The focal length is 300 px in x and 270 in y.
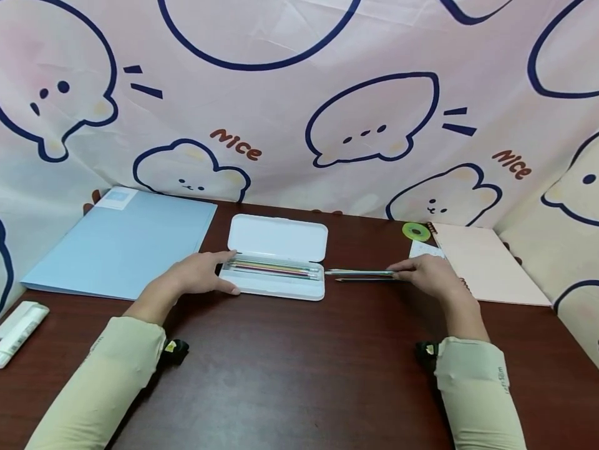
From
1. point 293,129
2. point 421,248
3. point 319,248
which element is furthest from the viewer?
point 421,248

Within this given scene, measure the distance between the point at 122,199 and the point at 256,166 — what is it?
12.56 inches

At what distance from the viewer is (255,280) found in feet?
1.837

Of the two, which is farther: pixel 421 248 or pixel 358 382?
pixel 421 248

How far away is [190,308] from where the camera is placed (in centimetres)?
51.1

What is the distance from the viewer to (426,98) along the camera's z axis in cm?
59.8

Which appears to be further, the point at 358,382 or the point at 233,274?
the point at 233,274

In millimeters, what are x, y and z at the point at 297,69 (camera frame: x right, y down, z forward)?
(-4, -270, 467)

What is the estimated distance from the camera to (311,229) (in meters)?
0.626

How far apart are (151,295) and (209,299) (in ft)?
0.451

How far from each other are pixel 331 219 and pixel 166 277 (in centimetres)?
46.9

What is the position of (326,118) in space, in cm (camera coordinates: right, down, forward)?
(5.0, -22.1, 56.1)

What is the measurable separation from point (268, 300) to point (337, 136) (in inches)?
15.15

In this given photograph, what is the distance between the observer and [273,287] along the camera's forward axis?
1.819 feet

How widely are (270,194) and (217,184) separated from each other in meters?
0.131

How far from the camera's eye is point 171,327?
0.479 metres

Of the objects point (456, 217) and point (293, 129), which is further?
point (456, 217)

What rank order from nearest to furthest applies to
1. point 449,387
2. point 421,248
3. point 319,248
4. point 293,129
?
point 449,387, point 293,129, point 319,248, point 421,248

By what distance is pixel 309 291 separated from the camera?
1.844 ft

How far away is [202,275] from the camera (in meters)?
0.473

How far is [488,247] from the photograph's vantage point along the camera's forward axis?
0.821m

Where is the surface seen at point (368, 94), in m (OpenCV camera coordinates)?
(0.125, -0.264, 0.549)

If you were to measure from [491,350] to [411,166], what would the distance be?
1.447 feet
